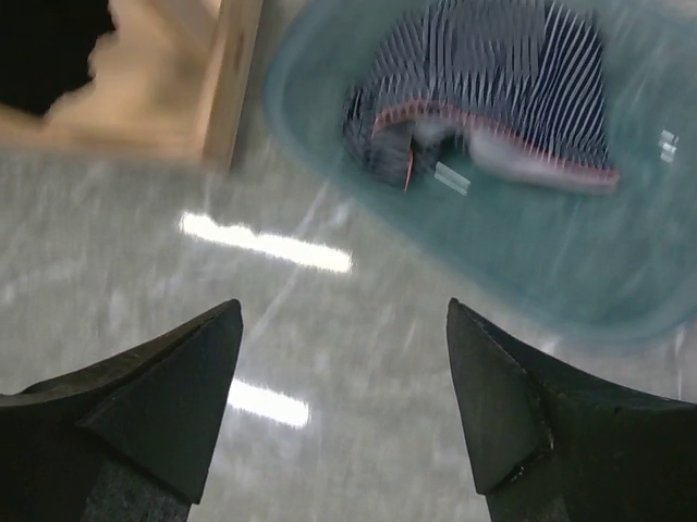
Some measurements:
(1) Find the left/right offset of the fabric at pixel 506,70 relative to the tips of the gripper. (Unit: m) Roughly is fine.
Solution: right 0.12
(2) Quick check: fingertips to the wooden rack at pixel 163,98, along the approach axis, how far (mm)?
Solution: 342
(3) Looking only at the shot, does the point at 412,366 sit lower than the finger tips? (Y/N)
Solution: Y
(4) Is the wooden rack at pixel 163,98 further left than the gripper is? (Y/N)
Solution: Y
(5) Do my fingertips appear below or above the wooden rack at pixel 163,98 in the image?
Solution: below
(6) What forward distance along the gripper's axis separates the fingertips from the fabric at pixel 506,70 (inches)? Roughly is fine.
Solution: 10
